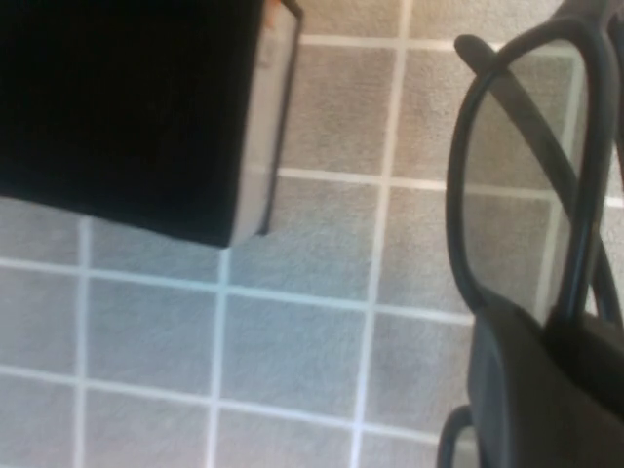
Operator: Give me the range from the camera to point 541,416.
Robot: Maybe 7.8 centimeters.
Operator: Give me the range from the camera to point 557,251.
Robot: Maybe 16.9 centimeters.
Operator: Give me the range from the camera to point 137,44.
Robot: Maybe 15.3 centimeters.
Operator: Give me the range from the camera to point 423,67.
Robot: Maybe 16.9 centimeters.
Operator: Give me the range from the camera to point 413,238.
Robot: Maybe 17.7 centimeters.
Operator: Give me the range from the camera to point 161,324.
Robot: Maybe 19.6 centimeters.
